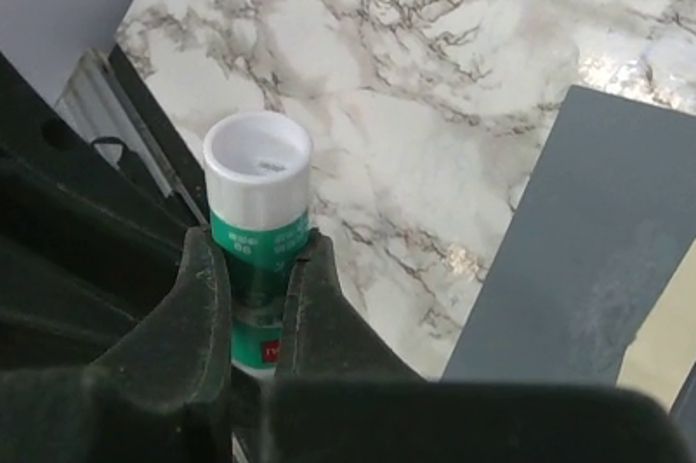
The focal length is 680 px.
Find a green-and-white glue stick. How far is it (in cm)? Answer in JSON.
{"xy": [257, 149], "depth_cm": 12.3}
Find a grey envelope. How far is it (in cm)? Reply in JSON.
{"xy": [629, 179], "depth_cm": 32.9}
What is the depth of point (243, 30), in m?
0.587
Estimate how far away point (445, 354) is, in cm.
37.8
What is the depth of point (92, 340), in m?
0.152
